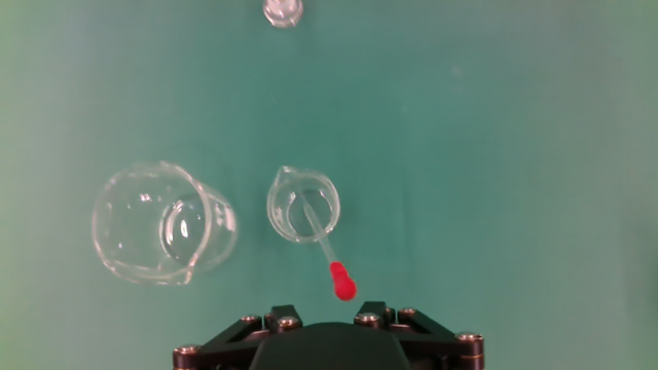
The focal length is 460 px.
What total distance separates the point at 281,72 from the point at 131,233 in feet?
0.699

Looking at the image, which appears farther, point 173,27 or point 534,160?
point 173,27

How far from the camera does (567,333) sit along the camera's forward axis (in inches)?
16.58

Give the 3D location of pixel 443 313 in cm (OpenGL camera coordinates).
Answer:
(10.1, -11.2, -42.6)

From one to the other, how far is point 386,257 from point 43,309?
0.326 meters

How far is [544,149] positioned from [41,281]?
0.494 m

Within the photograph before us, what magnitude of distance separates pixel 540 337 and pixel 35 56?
1.849 feet

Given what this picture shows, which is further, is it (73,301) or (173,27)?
(173,27)

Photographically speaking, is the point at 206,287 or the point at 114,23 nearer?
the point at 206,287

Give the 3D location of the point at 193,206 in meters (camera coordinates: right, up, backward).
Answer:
(-0.134, -0.014, -0.446)

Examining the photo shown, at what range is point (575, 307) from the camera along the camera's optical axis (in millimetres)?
424

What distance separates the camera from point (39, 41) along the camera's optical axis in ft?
1.565

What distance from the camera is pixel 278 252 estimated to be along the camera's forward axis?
439 mm

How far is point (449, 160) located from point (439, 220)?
0.192 ft

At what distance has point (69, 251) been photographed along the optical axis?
445 mm

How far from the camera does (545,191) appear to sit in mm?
439

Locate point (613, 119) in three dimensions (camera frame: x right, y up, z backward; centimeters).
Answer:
(26.8, 6.9, -44.6)

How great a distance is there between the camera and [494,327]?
42.4 cm

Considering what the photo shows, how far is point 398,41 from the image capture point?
46.4 centimetres

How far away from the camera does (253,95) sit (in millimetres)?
462

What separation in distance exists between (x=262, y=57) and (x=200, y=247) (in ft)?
0.647
